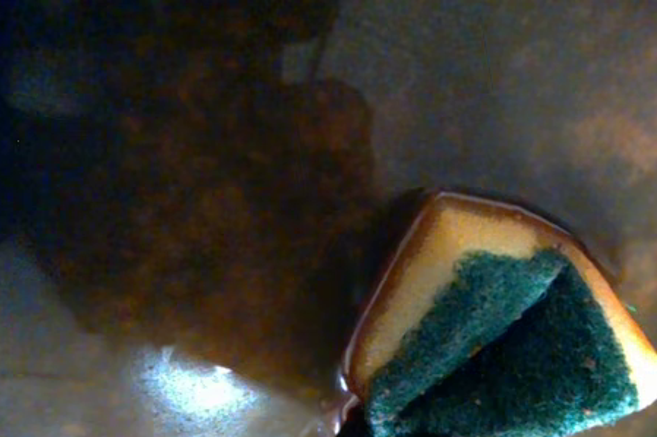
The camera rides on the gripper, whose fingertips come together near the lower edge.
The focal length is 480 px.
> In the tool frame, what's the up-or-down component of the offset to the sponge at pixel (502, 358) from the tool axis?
1.6 cm up
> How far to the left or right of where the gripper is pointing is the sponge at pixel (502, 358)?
2.2 cm right
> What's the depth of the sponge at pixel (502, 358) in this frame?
9.0 cm
